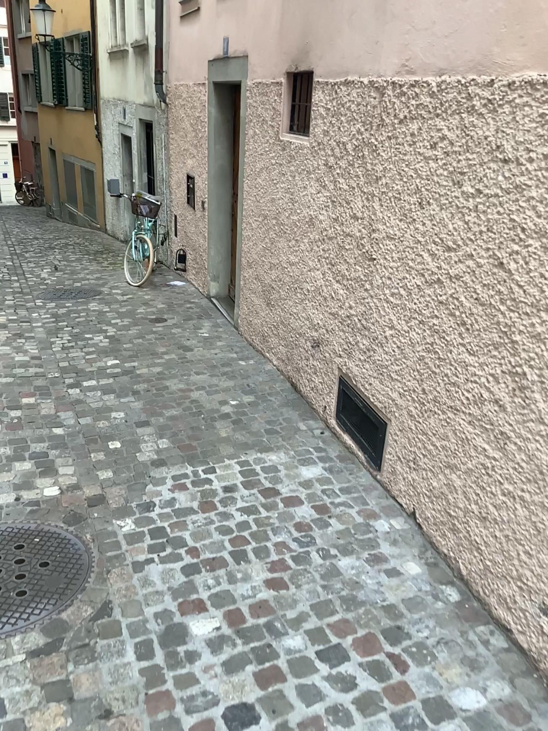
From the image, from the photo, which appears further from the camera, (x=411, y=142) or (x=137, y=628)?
(x=411, y=142)

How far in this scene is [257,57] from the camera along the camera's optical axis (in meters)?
4.29

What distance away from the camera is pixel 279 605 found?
2215mm

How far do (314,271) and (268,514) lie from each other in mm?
1595

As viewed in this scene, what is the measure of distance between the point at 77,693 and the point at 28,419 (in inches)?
84.2

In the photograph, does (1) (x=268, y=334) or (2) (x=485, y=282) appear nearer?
(2) (x=485, y=282)

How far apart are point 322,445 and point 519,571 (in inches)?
60.6

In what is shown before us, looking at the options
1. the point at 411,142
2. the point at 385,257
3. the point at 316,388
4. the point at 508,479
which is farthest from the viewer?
the point at 316,388

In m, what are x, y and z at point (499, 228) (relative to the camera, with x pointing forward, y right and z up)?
(2.03, 0.76, 0.43)

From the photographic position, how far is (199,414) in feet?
12.5

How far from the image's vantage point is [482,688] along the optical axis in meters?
1.90

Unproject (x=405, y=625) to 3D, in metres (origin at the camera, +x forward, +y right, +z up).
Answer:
(2.15, 0.47, -0.95)

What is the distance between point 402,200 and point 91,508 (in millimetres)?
1973

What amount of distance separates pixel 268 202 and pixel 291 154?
537 mm

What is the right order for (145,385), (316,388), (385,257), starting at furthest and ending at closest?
(145,385)
(316,388)
(385,257)

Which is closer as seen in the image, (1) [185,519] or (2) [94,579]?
(2) [94,579]

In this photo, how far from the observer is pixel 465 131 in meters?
2.19

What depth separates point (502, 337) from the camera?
2053 millimetres

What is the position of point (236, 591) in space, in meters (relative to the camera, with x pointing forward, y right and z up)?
(2.28, -0.14, -0.88)

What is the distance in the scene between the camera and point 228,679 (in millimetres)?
1893

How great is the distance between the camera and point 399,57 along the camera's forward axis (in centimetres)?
261

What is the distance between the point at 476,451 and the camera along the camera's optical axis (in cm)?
223

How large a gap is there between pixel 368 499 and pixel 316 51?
2517 millimetres
